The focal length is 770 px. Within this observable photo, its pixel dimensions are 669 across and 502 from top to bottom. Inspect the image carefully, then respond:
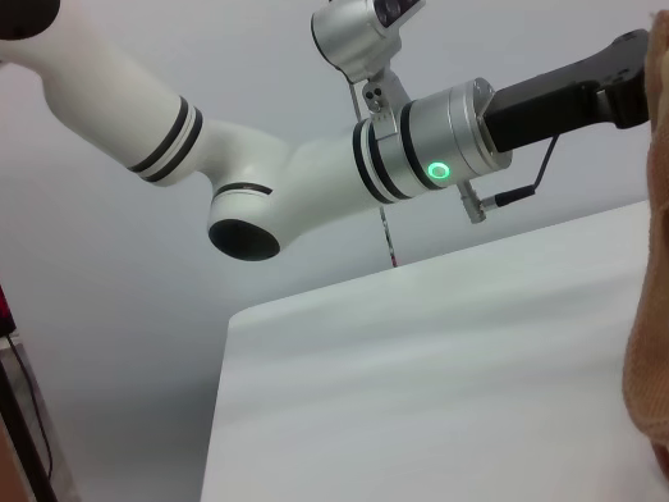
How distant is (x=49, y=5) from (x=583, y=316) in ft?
1.566

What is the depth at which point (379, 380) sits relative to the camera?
0.659 m

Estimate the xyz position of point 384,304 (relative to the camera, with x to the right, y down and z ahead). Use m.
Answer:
(0.053, 0.056, 0.817)

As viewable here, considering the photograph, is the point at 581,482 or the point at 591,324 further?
the point at 591,324

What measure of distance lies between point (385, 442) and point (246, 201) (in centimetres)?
21.1

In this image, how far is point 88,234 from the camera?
89.4 centimetres

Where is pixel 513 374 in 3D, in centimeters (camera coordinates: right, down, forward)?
(14.1, 9.7, 60.7)

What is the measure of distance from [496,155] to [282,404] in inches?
11.24

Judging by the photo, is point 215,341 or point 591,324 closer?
point 591,324

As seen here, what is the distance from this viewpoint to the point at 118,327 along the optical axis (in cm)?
92.6

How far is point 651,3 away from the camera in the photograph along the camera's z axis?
2.678 ft

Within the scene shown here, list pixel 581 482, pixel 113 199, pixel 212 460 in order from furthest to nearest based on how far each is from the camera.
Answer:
pixel 113 199, pixel 212 460, pixel 581 482

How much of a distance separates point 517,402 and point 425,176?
180 millimetres

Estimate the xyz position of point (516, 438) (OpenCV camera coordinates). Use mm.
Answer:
(124, 128, 527)

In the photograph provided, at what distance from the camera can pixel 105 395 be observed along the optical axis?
95.0 centimetres

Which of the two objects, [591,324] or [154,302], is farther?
[154,302]

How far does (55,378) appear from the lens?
94.2 centimetres

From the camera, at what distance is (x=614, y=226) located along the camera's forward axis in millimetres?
846

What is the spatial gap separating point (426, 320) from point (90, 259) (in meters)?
0.402

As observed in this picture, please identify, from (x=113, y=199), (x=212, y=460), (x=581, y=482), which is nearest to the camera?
(x=581, y=482)

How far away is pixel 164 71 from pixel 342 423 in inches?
17.22

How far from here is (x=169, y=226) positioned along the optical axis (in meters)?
0.894

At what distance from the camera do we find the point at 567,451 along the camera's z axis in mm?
498
